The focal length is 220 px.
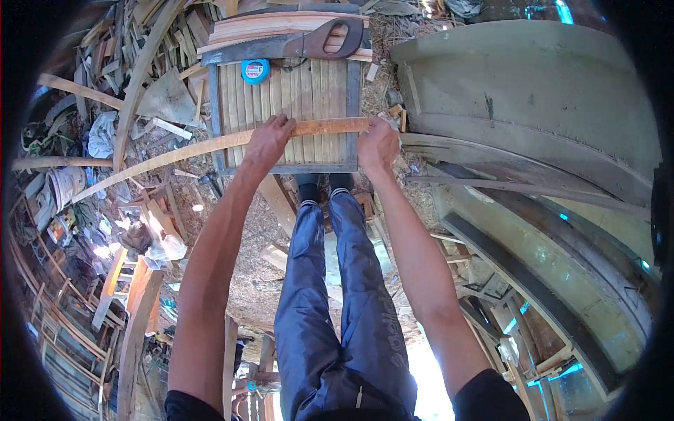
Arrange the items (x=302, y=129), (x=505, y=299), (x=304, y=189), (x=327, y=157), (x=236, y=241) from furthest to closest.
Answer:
1. (x=505, y=299)
2. (x=304, y=189)
3. (x=327, y=157)
4. (x=302, y=129)
5. (x=236, y=241)

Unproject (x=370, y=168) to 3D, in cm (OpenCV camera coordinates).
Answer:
(4.7, -7.6, 33.4)

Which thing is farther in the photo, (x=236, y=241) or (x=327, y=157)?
(x=327, y=157)

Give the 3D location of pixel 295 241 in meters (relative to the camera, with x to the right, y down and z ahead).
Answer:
(-0.150, 0.082, 0.713)

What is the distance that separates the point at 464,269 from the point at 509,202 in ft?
2.020

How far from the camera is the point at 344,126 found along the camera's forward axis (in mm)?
409

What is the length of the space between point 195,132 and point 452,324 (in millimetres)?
1029

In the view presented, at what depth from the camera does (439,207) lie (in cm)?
97.3

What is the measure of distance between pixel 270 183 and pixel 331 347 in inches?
26.92

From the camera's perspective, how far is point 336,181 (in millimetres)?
802

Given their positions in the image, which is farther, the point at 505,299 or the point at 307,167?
the point at 505,299

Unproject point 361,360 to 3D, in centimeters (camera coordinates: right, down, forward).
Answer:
(4.5, 30.7, 38.5)

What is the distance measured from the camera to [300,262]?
2.091 ft

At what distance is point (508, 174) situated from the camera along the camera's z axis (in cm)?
45.0

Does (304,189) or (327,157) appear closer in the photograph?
(327,157)

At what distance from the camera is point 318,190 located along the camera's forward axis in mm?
883

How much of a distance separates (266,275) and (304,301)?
29.33 inches

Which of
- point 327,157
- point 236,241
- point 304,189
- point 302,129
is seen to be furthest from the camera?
point 304,189

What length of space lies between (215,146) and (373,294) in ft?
1.669

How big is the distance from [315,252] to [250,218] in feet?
1.590

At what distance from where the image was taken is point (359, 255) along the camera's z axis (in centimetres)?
57.0

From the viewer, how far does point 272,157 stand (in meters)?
0.352

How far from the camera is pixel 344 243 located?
640 mm
